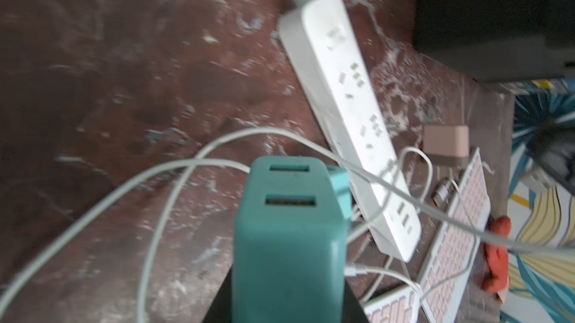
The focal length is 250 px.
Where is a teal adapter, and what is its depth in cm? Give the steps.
Pixel: (288, 249)
Opposite edges: (233, 249), (346, 254)
Apparent size = √((346 - 233)² + (254 - 249)²) = 113 px
True size ≈ 2.5 cm
Distance = focal length × true size / apparent size = 250 × 2.5 / 113 = 5.5 cm
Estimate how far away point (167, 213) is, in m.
0.13
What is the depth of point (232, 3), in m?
0.14
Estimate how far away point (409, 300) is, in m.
0.28
